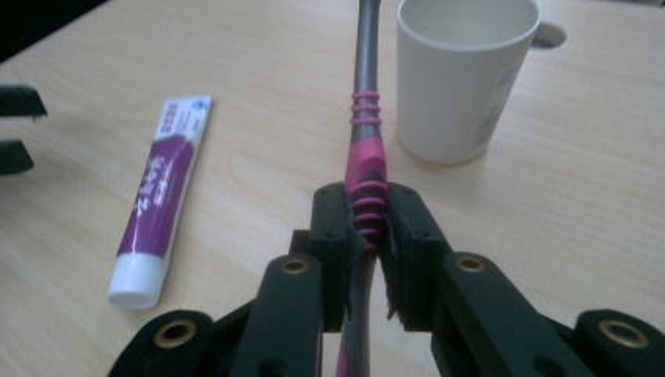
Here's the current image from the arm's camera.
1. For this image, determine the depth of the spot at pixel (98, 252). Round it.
approx. 24 cm
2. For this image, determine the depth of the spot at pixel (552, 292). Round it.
approx. 19 cm
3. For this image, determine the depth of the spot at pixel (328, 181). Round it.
approx. 25 cm
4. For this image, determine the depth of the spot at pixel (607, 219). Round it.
approx. 21 cm
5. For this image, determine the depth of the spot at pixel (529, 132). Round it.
approx. 26 cm
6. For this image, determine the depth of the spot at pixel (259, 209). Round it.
approx. 25 cm
